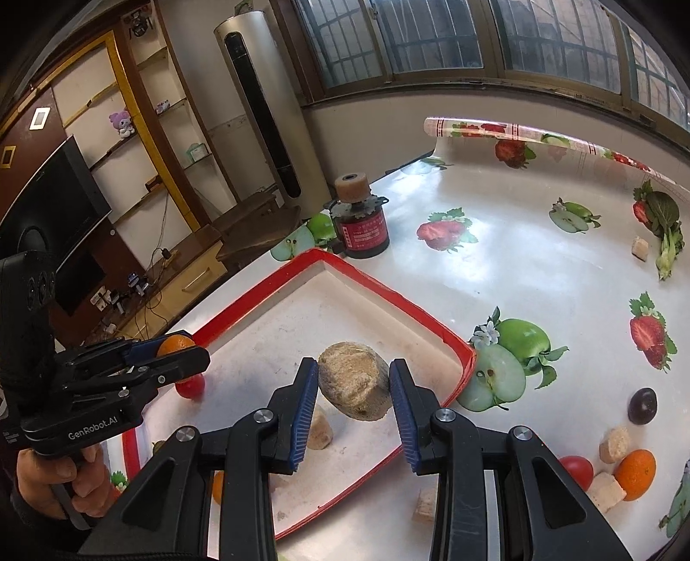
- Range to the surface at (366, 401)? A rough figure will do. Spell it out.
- eleven centimetres
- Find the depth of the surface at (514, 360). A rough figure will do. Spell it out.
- seventeen centimetres
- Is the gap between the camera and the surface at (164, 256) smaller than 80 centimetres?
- no
